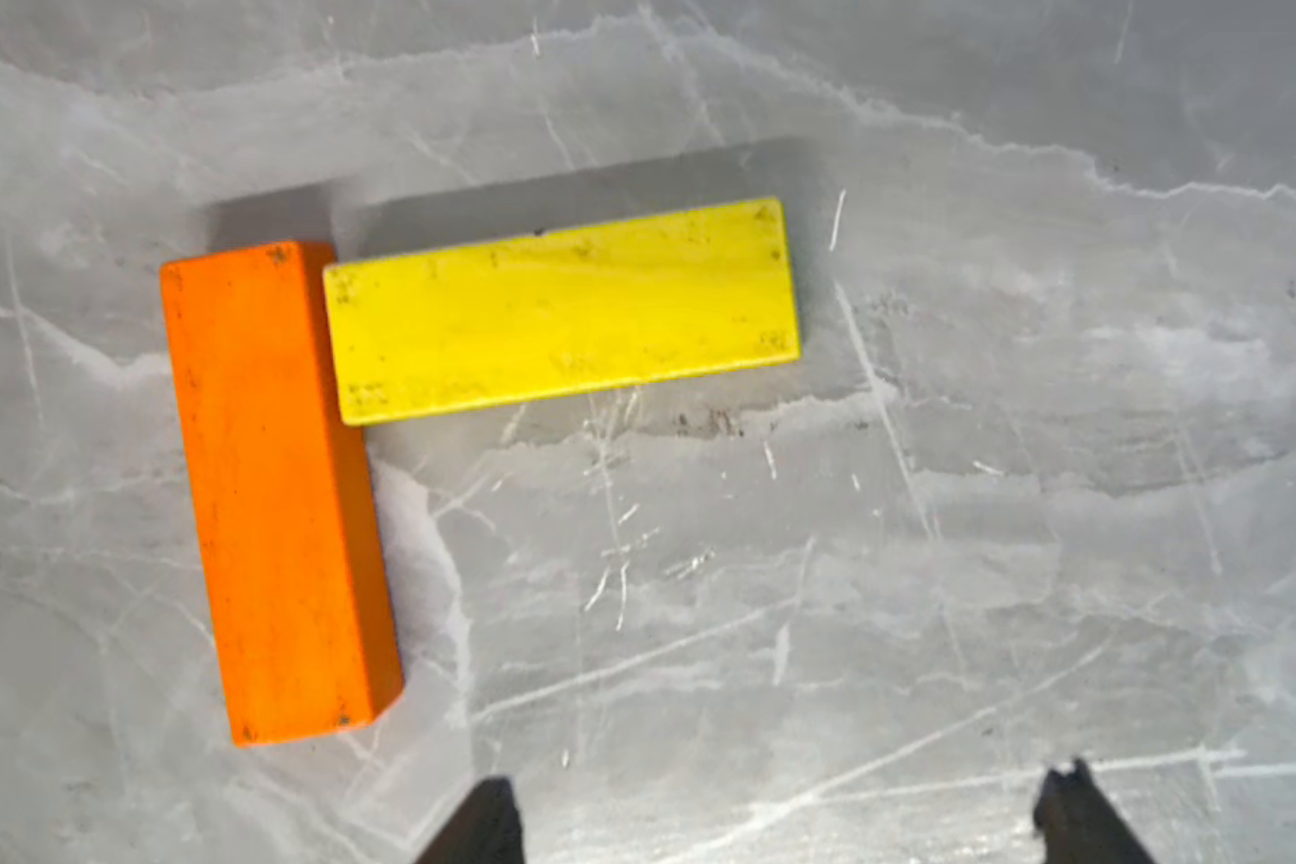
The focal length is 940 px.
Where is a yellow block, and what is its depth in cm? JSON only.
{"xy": [564, 311], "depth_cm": 17.8}
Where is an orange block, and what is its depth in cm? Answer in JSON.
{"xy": [279, 488], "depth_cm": 18.1}
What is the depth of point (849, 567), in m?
0.190
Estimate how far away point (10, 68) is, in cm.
19.8
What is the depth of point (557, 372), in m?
0.178
